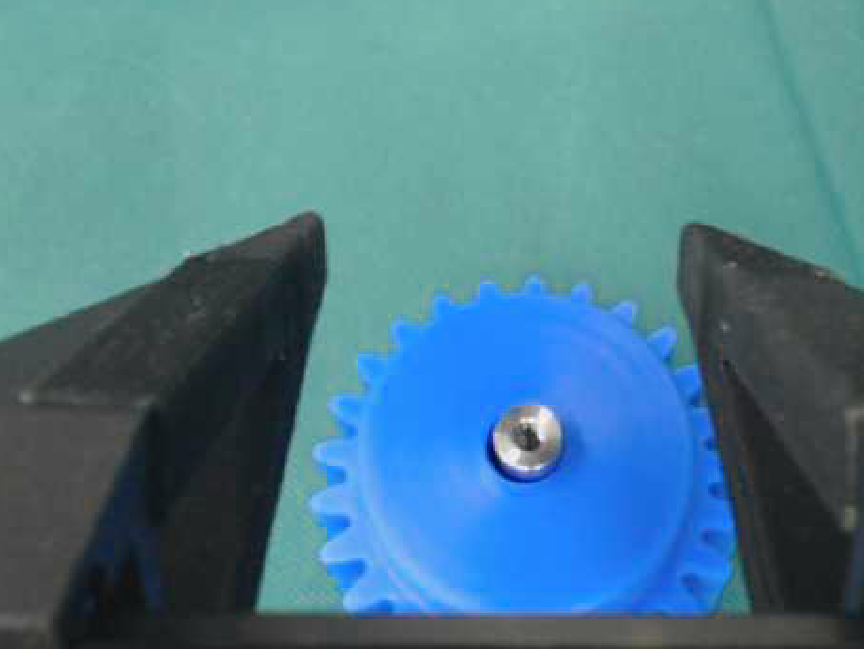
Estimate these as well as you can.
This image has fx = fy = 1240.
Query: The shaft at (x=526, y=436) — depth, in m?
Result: 0.213m or so.
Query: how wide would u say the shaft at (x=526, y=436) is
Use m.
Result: Just about 0.013m.
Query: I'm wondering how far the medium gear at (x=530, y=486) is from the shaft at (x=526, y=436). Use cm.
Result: Just about 0.8cm.
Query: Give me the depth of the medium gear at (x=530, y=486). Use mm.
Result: Maybe 210mm.
